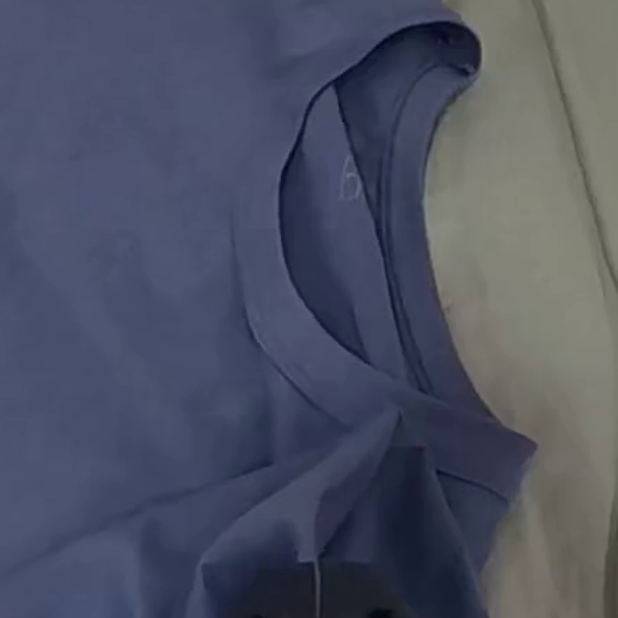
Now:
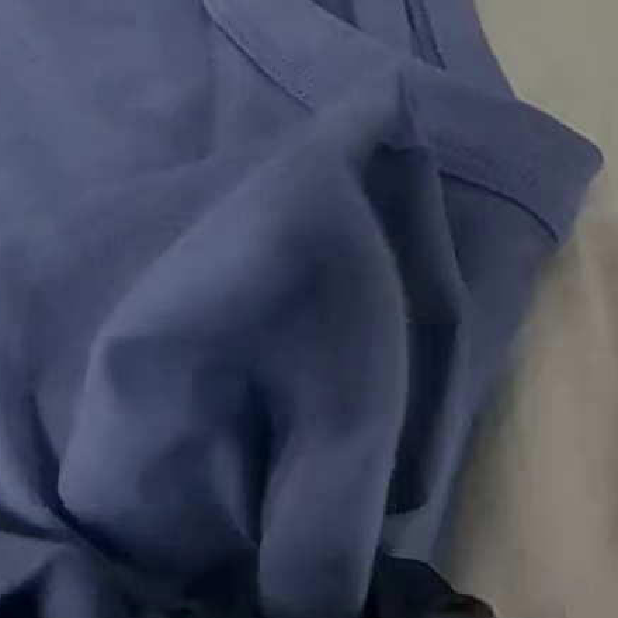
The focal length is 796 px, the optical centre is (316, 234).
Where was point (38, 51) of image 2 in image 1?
[118, 356]
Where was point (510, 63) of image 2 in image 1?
[474, 369]
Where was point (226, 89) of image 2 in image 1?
[269, 394]
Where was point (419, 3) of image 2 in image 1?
[403, 320]
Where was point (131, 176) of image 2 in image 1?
[205, 462]
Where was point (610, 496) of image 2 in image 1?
out of view
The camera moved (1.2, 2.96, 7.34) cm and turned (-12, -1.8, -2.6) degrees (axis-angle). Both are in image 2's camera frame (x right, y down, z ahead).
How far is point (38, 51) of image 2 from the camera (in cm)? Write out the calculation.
Same point in image 1: (118, 356)
Lens distortion: too large to triangulate
Depth ≈ 19.1 cm
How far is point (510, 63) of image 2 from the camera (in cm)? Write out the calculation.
Same point in image 1: (474, 369)
Lens distortion: too large to triangulate
Depth ≈ 17.0 cm
